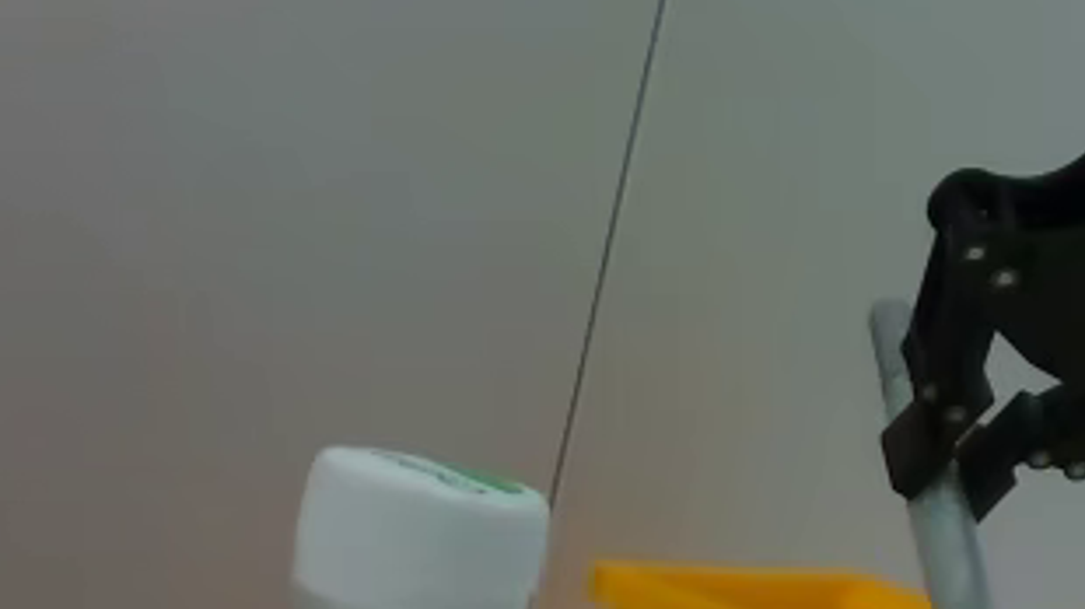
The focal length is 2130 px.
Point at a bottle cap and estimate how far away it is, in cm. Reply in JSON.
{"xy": [421, 540], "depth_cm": 25.8}
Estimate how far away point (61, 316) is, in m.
0.536
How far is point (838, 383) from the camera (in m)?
0.787
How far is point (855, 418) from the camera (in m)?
0.798
